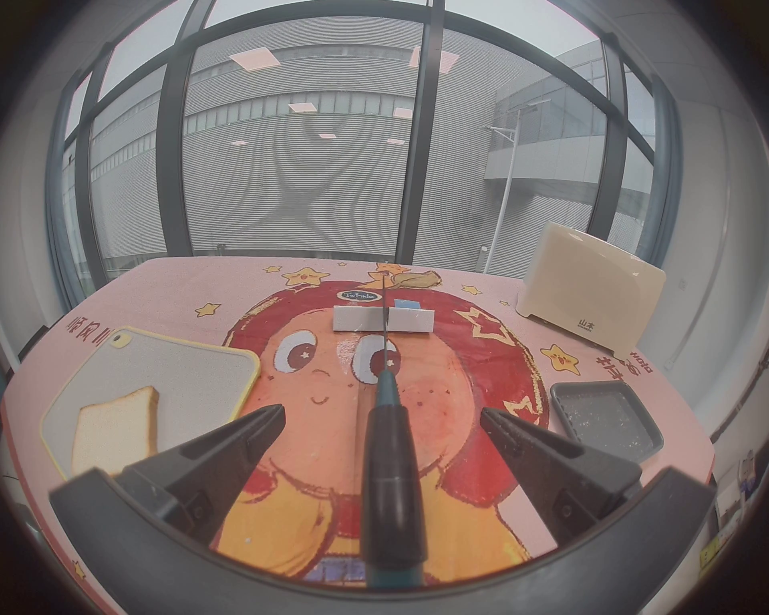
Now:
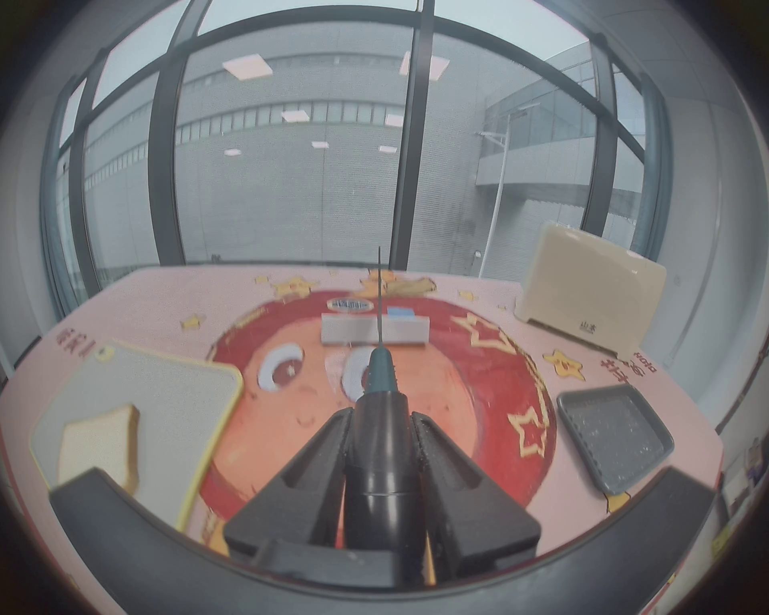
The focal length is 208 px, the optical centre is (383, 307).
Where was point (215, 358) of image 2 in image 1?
[232, 344]
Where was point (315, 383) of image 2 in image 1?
[328, 366]
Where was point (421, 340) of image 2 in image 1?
[425, 330]
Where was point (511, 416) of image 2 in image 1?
[507, 402]
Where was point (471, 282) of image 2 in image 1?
[476, 278]
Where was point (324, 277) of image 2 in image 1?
[333, 268]
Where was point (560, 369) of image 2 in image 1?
[556, 363]
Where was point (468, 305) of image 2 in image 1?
[471, 299]
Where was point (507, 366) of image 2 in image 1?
[506, 357]
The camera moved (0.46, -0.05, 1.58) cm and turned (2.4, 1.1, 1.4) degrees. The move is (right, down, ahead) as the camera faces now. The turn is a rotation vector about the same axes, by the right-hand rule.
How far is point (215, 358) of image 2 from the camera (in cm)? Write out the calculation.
Same point in image 1: (232, 344)
Lens distortion: too large to triangulate
Depth by eye ≈ 17.3 cm
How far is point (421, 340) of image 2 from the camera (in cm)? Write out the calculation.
Same point in image 1: (425, 330)
Lens distortion: small
Without the rotation = (425, 330) rotated by (-2.4, -1.1, -1.4) degrees = (422, 338)
Shift in y = 338 − 340 = -2 px, too small to triangulate
Depth by eye ≈ 22.9 cm
